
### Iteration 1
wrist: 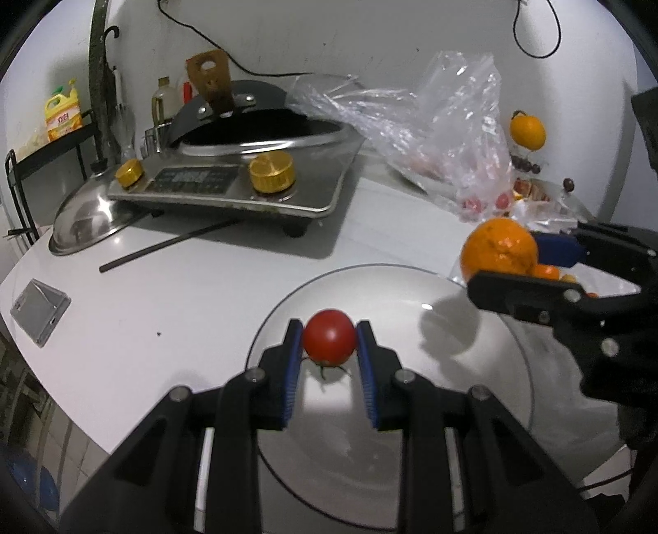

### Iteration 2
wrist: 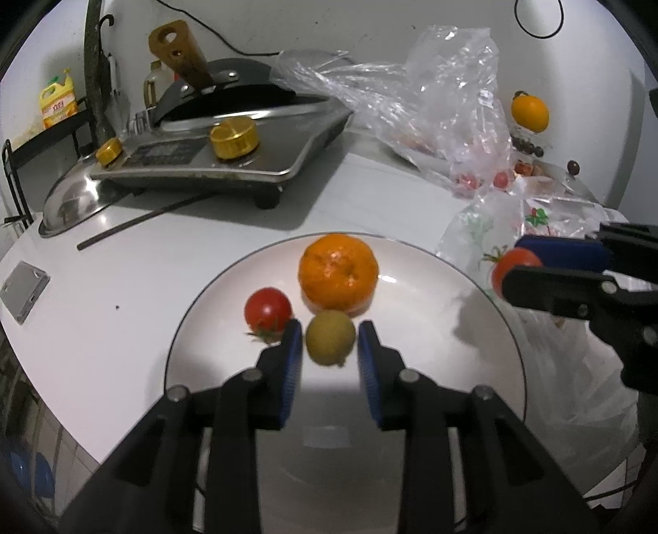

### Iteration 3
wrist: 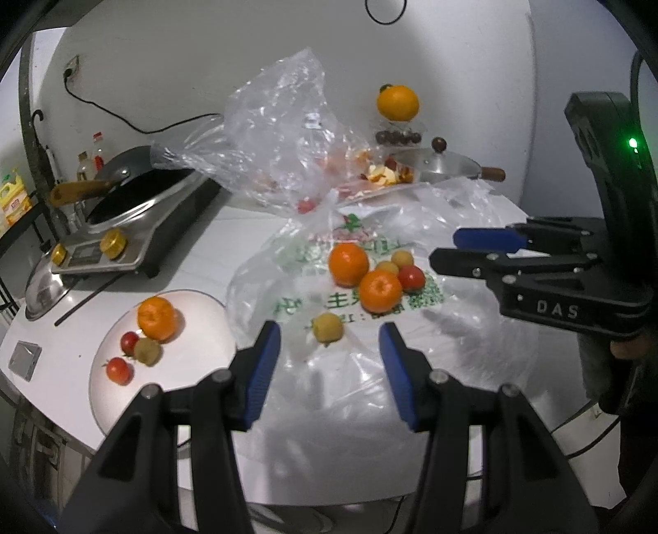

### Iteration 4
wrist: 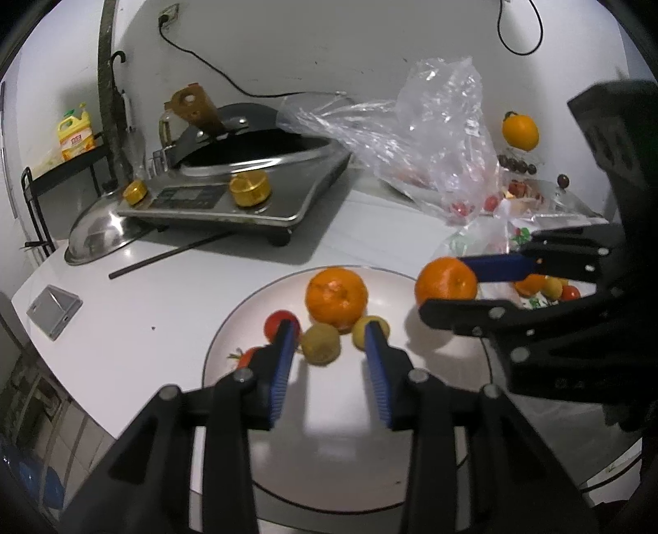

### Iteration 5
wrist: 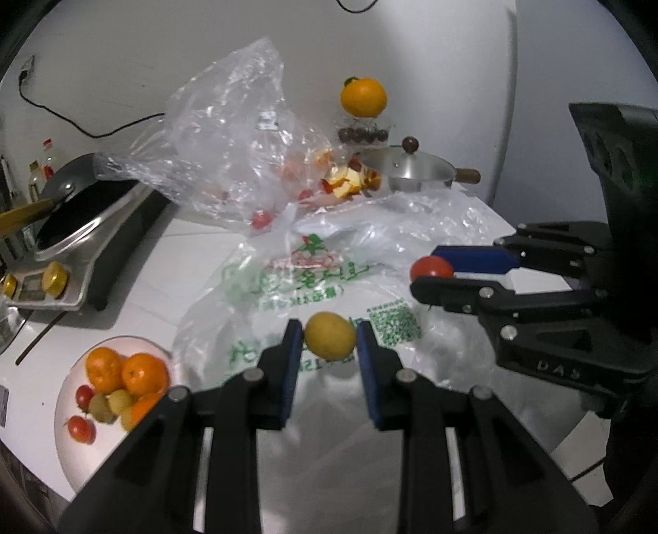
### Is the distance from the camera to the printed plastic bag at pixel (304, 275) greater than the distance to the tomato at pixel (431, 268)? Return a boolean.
True

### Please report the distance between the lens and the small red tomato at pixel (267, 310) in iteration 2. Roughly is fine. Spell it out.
Twelve centimetres

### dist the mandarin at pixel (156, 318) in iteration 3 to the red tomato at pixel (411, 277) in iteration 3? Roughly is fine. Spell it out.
Twenty-six centimetres

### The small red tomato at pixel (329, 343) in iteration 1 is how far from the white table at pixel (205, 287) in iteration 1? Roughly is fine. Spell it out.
Fifteen centimetres

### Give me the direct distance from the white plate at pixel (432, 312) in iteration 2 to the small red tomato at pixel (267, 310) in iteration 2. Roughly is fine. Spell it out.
Ten centimetres

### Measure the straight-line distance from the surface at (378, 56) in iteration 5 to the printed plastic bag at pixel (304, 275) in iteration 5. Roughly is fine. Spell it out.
Fifty-eight centimetres

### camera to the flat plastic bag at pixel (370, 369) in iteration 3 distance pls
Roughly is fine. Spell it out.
Nineteen centimetres

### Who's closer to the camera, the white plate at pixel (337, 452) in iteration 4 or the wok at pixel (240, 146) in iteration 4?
The white plate

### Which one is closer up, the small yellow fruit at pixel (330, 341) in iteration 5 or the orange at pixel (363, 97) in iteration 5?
The small yellow fruit

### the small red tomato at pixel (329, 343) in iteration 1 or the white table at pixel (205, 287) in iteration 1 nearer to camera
The small red tomato

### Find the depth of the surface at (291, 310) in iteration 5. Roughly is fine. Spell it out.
Twenty-four centimetres

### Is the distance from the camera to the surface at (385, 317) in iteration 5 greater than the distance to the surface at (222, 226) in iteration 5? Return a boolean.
False

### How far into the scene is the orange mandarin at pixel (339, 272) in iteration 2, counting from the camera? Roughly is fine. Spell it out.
Thirteen centimetres

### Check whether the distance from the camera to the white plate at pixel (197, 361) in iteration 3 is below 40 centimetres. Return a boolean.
True

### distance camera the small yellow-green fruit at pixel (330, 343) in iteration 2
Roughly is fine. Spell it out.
Eleven centimetres

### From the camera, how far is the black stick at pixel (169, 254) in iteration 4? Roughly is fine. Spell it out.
Twenty-nine centimetres

